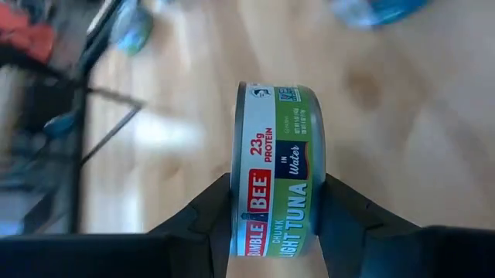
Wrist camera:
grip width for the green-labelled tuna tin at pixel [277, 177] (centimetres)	3.2
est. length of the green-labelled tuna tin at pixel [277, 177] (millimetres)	67
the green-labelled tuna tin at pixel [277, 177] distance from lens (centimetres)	8.4
